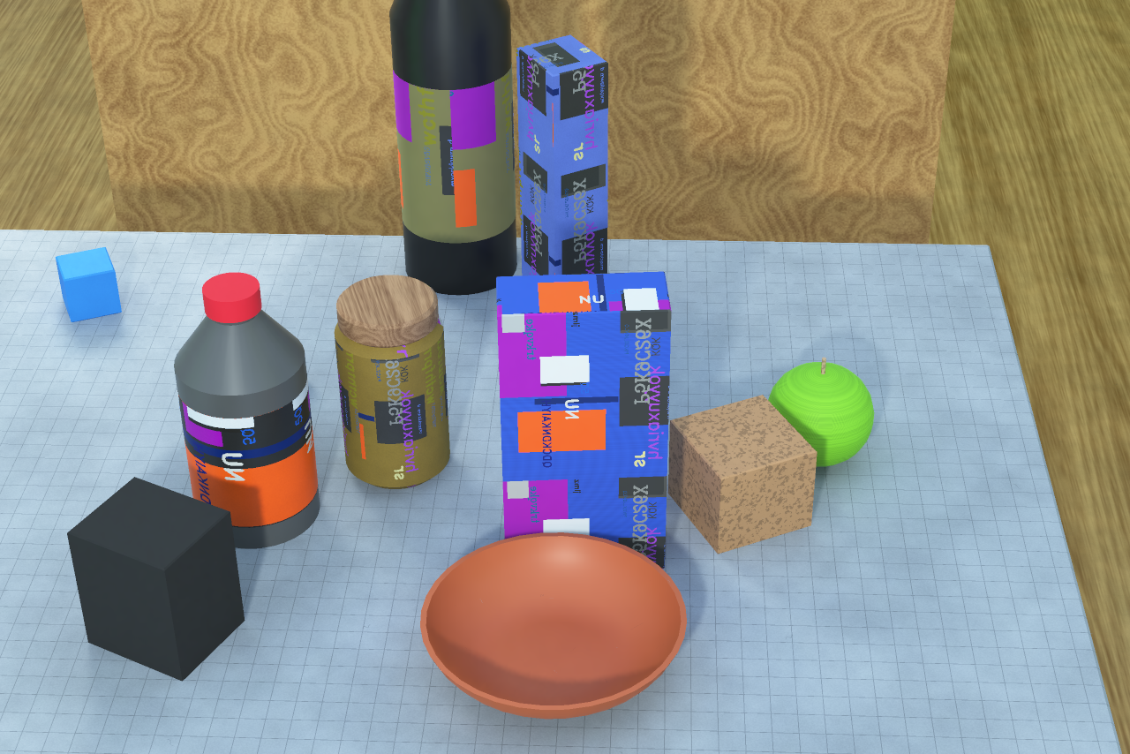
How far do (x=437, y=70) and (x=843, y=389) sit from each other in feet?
1.06

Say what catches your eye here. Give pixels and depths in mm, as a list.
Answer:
- jar [392,381]: 1075 mm
- bottle [248,416]: 1031 mm

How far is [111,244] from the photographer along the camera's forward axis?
1.36m

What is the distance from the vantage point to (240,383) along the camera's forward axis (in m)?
1.02

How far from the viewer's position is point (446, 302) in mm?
1291

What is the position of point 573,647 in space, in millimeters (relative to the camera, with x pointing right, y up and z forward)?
(4, -139, 1006)

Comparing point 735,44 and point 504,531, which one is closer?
point 504,531

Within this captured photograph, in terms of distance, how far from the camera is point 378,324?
3.475 feet

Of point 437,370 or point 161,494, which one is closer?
point 161,494

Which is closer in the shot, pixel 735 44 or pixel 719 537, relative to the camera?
pixel 719 537

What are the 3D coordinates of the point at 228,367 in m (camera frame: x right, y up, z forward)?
(-0.176, 0.005, 1.023)

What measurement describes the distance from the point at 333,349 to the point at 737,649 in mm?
370

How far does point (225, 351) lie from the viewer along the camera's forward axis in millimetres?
1024

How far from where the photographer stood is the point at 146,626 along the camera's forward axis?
983 millimetres

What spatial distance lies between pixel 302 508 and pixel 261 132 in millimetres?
675

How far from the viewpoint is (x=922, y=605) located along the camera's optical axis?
1.04 metres

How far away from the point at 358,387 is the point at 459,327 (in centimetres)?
19.2

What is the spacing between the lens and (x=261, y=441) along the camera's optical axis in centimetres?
104.2
